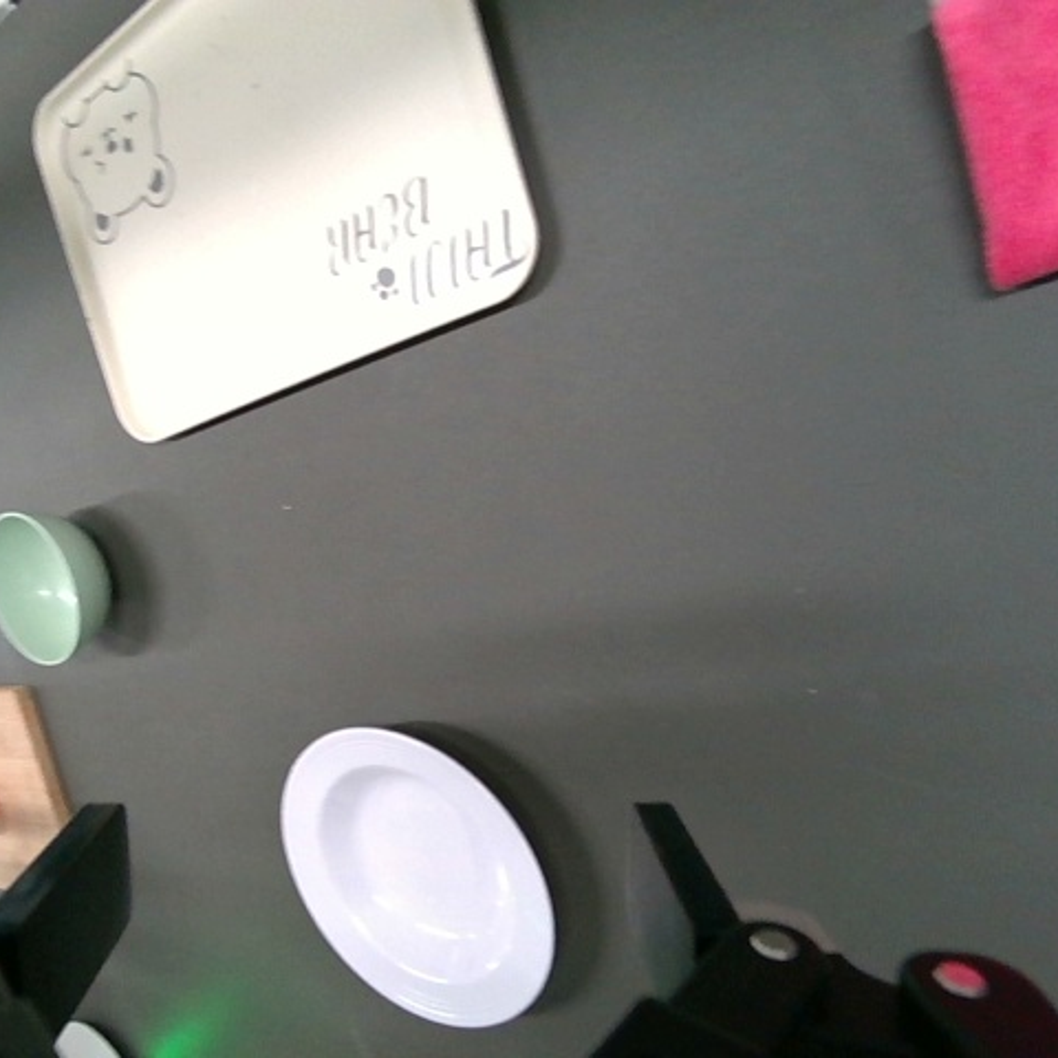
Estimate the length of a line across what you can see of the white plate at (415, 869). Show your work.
Physical size ~ 21.8 cm
Opposite edges: (300, 758), (537, 995)
Size in the image = sqrt((537 - 300)**2 + (995 - 758)**2) = 335 px
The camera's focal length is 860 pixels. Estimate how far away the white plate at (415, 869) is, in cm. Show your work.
Depth = focal length * physical size / size in the image = 860 * 21.8 / 335 = 56.0 cm
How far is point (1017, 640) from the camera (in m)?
0.375
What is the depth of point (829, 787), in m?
0.436
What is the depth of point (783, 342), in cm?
40.1
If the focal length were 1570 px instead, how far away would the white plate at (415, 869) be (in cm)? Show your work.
Depth = focal length * physical size / size in the image = 1570 * 21.8 / 335 = 102.2 cm
